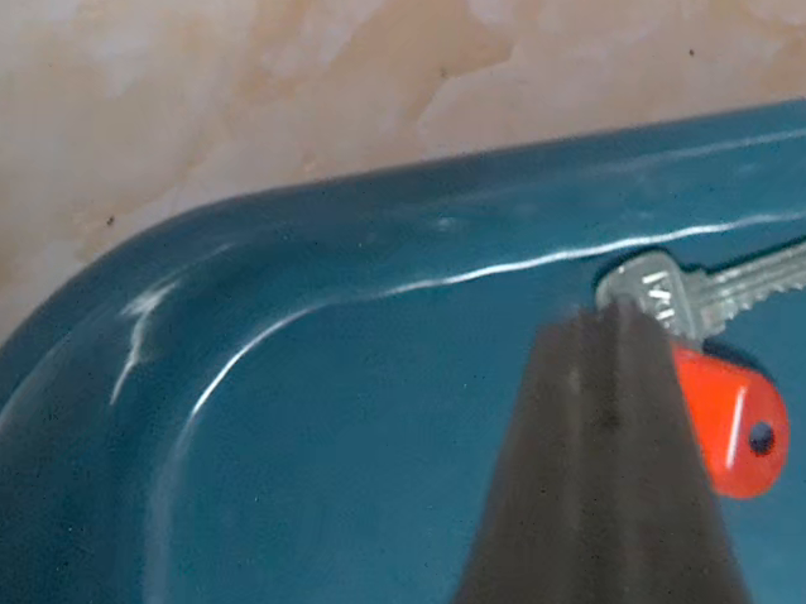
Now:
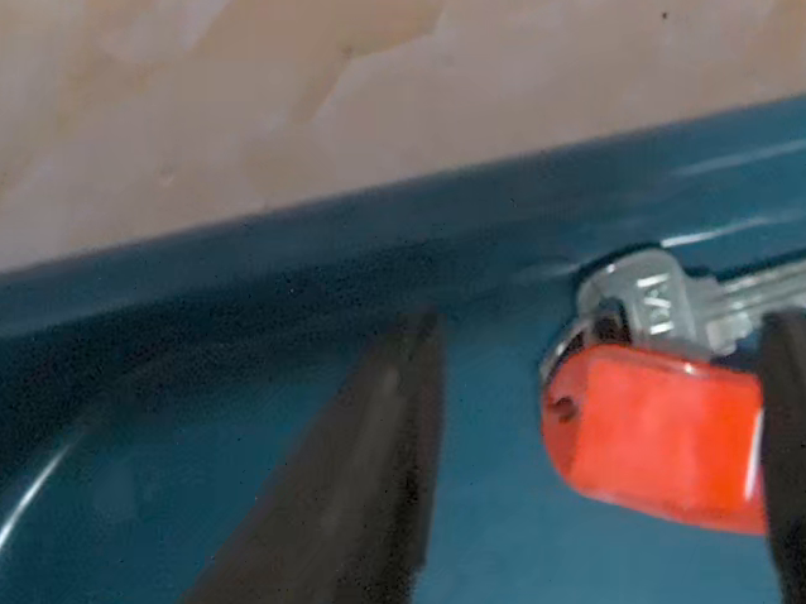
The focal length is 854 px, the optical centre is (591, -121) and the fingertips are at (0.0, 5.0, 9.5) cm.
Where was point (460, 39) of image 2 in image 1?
[529, 66]
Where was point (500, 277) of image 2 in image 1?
[550, 252]
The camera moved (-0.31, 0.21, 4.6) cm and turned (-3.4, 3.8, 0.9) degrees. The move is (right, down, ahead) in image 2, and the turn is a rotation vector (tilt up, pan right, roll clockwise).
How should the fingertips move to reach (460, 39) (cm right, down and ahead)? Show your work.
Match in image 1: (529, 66)
Lens distortion: small, but non-square pixels can throw off triangulation
Depth ≈ 16.2 cm
Right of the camera = (x - centre x) · depth / focal length = (460 - 591) · 16.2 / 854 = -2.5 cm
Down from the camera = (y - centre y) · depth / focal length = (39 - (-121)) · 16.2 / 854 = 3.0 cm
From the fingertips = (right, down, depth) - fingertips = (-2.5, 3.0, 16.2) - (0.0, 5.0, 9.5) = (-2.5, -2.0, 6.7) cm
If I closed now, would that point be between the fingertips? no
